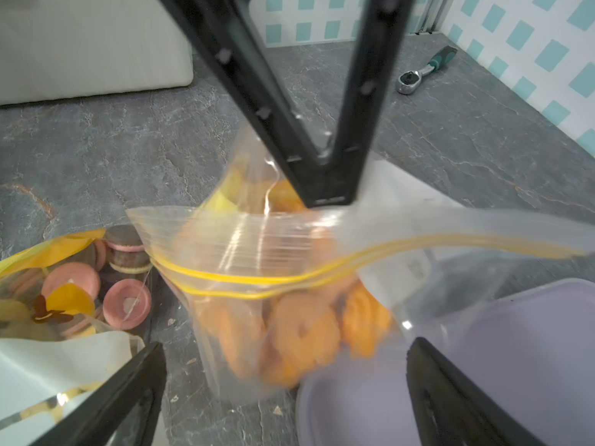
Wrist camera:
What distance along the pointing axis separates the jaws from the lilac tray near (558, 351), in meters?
0.069m

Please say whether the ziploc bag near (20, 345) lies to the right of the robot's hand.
No

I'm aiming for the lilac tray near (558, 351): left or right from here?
Right

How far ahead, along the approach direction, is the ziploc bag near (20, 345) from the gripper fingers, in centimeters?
1.1cm

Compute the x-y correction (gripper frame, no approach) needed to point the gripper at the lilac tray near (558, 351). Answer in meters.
Right: 0.205m and down: 0.083m

